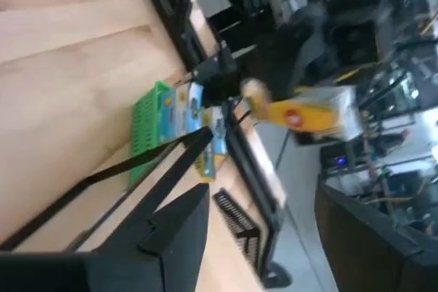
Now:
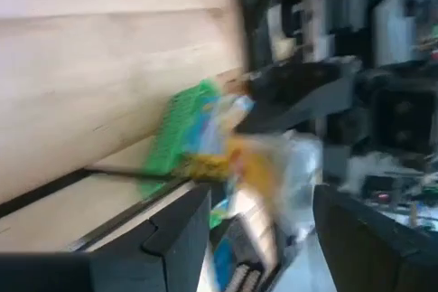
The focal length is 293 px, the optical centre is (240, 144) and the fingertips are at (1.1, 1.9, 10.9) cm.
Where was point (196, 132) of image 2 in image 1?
[167, 123]
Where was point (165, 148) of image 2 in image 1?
[146, 144]
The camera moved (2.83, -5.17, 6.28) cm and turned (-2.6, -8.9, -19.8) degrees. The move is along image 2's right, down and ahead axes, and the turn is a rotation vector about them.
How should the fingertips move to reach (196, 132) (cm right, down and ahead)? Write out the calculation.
Match in image 1: (167, 123)
Lens distortion: small
With the camera's turn undone = (167, 123) rotated by (2.6, 8.9, 19.8) degrees = (226, 95)
Disparity in y = 95 - 132 = -37 px
Pixels from centre = 95 - 144 = -49 px
Depth = (focal length * move down - pixels from centre * move ahead) / disparity = (293 * (-5.17) - (-49) * 6.28) / (-37) = (-1514.81 - (-307.72)) / (-37) = -1207.09 / (-37) = 32.6 cm
Right of the camera = (x - centre x) * depth / focal length = (196 - 240) * 32.6 / 293 = -4.9 cm
Down from the camera = (y - centre y) * depth / focal length = (132 - 144) * 32.6 / 293 = -1.3 cm
From the fingertips = (right, down, depth) - fingertips = (-4.9, -1.3, 32.6) - (1.1, 1.9, 10.9) = (-6.0, -3.2, 21.7) cm
Between the fingers? no
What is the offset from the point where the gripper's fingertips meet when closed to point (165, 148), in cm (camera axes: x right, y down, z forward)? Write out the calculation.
Match in image 1: (146, 144)
Lens distortion: small
With the camera's turn undone = (146, 144) rotated by (2.6, 8.9, 19.8) degrees = (201, 108)
Disparity in y = 108 - 148 = -40 px
Pixels from centre = 108 - 144 = -36 px
Depth = (focal length * move down - pixels from centre * move ahead) / disparity = (293 * (-5.17) - (-36) * 6.28) / (-40) = (-1514.81 - (-226.08)) / (-40) = -1288.73 / (-40) = 32.2 cm
Right of the camera = (x - centre x) * depth / focal length = (165 - 240) * 32.2 / 293 = -8.2 cm
Down from the camera = (y - centre y) * depth / focal length = (148 - 144) * 32.2 / 293 = 0.4 cm
From the fingertips = (right, down, depth) - fingertips = (-8.2, 0.4, 32.2) - (1.1, 1.9, 10.9) = (-9.3, -1.5, 21.3) cm
Between the fingers? no
